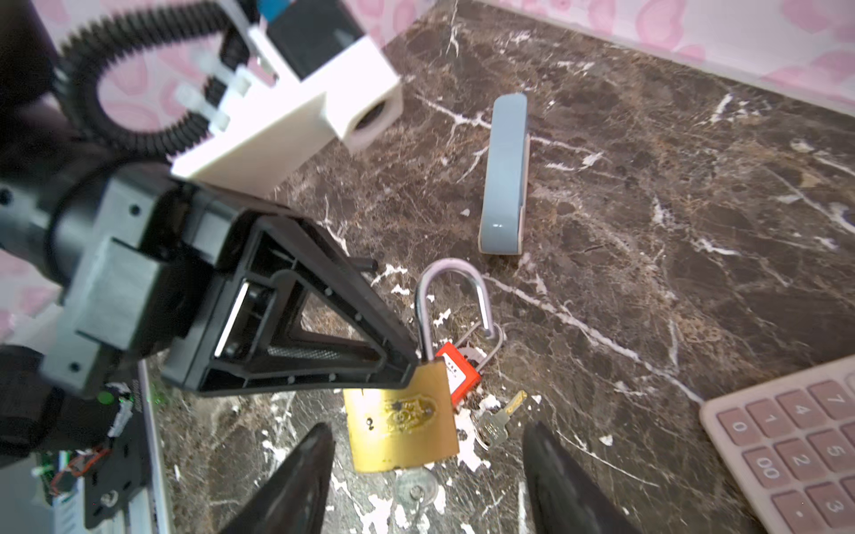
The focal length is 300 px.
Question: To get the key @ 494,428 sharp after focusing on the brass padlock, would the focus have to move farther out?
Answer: yes

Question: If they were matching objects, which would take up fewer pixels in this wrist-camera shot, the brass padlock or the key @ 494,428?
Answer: the key

